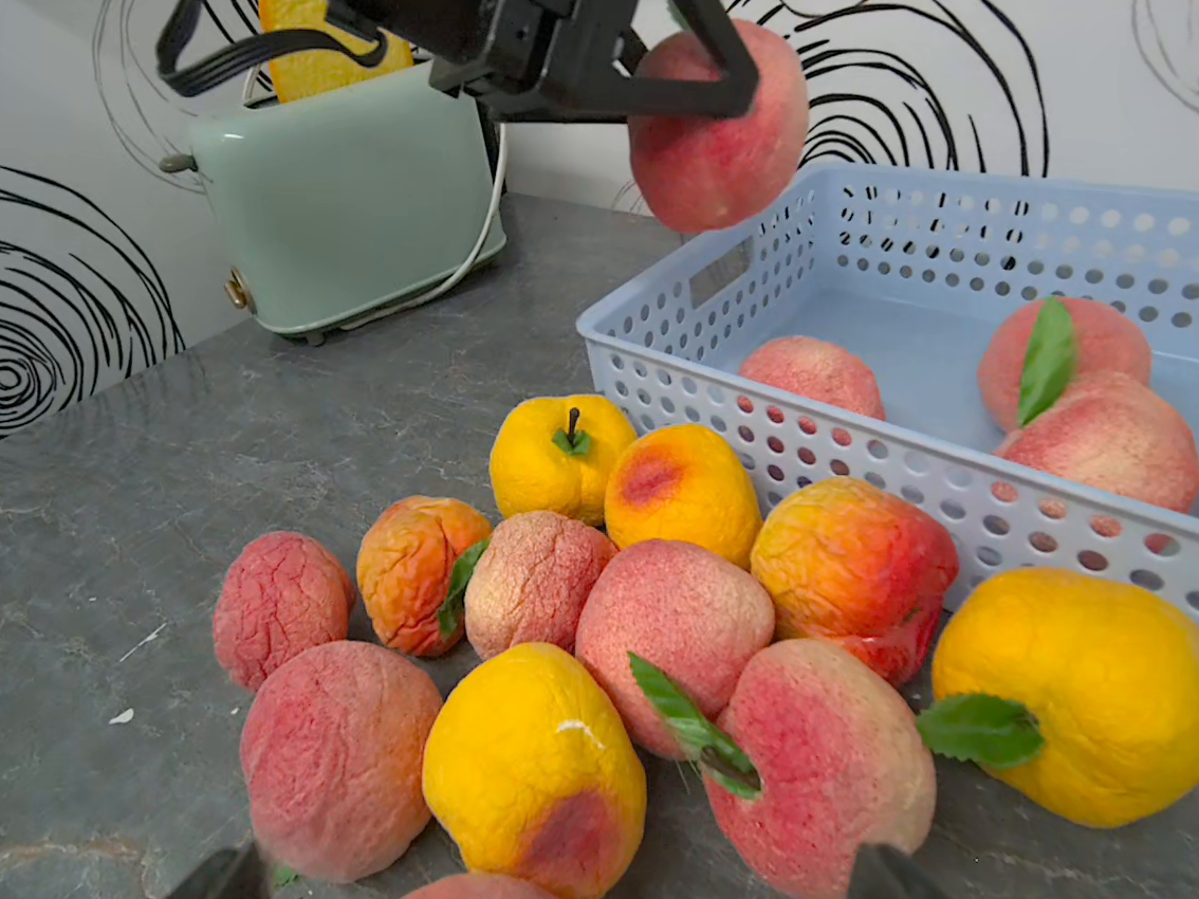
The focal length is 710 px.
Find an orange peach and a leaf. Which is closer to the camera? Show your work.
Orange peach: at (855, 560), depth ≈ 24.1 cm
Leaf: at (975, 727), depth ≈ 20.8 cm
Depths: 20.8 < 24.1
Closer: leaf
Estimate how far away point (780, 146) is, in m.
0.269
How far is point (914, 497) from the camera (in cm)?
27.3
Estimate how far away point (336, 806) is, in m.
0.215
